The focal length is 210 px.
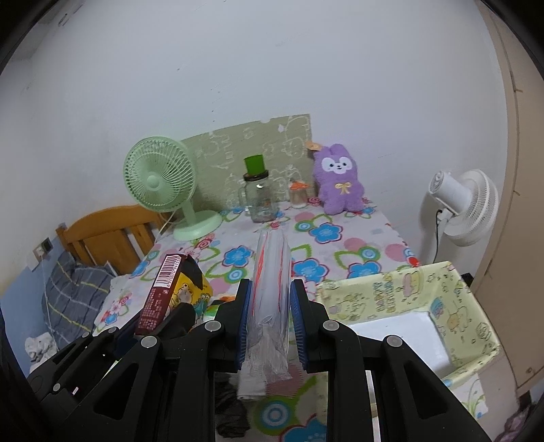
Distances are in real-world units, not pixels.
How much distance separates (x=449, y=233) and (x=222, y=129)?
0.86 meters

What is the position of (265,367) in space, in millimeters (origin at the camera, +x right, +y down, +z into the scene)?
(-2, 66, 89)

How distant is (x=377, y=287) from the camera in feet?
0.74

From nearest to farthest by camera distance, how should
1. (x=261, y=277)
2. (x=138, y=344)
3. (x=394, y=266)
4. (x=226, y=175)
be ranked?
1. (x=138, y=344)
2. (x=261, y=277)
3. (x=394, y=266)
4. (x=226, y=175)

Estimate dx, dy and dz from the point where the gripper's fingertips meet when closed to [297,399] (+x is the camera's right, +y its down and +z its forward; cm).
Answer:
(3.2, 16.8, 6.8)

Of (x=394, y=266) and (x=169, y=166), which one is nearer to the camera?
(x=394, y=266)

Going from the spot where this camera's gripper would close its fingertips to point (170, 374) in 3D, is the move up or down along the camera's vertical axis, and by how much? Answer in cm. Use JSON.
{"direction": "down", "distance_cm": 2.3}

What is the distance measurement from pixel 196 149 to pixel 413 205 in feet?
2.77

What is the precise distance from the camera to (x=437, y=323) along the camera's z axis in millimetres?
208

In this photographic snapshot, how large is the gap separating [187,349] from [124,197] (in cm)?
91.0

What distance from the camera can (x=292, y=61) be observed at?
1.566 ft

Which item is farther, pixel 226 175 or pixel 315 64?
pixel 226 175

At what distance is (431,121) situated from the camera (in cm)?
51.5

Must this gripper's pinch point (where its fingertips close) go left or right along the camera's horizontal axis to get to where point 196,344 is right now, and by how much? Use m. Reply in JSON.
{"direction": "left", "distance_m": 0.029}

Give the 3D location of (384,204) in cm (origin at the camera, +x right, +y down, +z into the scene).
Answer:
(43.2, -10.9, 70.5)

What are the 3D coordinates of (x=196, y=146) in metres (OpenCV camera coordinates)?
(-0.251, -0.294, 0.634)

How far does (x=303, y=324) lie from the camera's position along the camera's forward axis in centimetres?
8.0

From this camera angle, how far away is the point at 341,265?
0.39 m

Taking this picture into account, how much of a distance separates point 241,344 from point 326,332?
0.03m

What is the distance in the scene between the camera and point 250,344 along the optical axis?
0.09m

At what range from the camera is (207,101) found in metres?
0.55

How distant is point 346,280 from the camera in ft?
0.75

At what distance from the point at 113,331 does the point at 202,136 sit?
658 millimetres

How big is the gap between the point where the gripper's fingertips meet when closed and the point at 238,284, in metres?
0.29

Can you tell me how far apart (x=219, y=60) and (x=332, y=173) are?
510 mm

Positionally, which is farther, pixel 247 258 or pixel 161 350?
pixel 247 258

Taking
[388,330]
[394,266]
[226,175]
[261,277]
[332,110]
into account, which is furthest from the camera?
[226,175]
